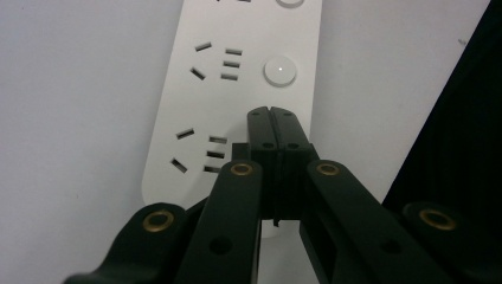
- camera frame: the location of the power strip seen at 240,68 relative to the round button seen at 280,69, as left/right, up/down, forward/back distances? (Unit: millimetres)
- 18mm left, 1mm up, 1mm forward
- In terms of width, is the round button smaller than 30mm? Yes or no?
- Yes
